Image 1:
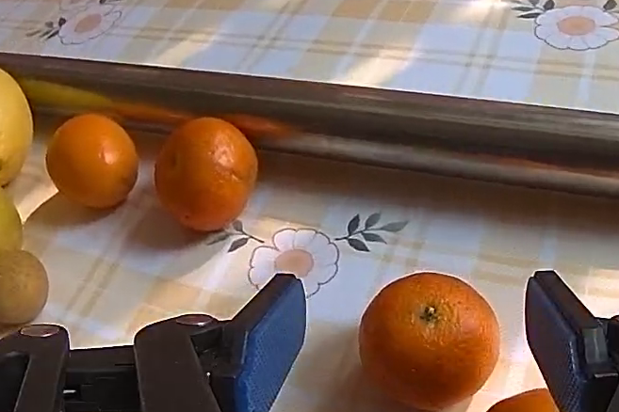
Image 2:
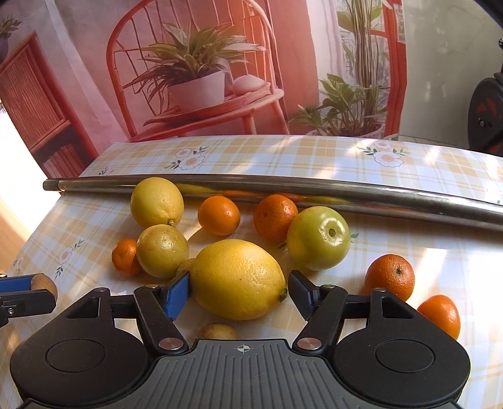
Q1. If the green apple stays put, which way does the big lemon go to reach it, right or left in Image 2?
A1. right

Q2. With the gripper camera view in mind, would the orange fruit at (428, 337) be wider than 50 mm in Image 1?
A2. no

